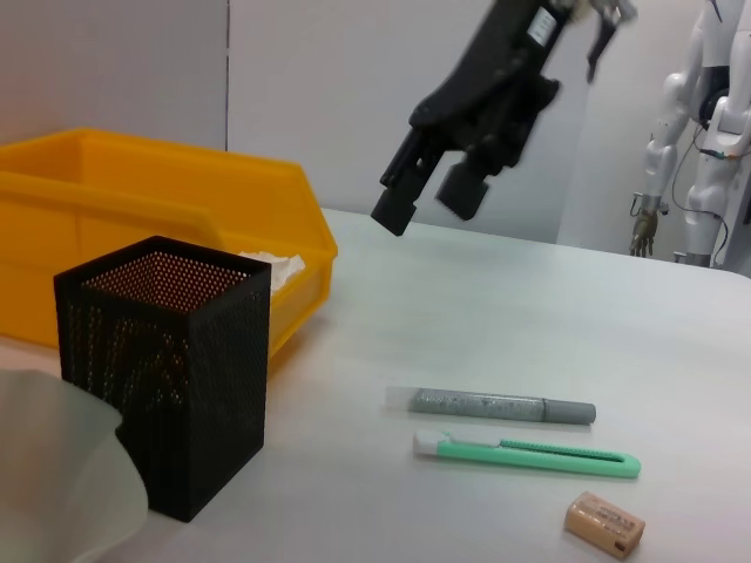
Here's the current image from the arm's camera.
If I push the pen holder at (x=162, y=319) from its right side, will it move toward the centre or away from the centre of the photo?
Away from the centre
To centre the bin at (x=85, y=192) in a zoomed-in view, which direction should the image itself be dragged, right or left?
Right
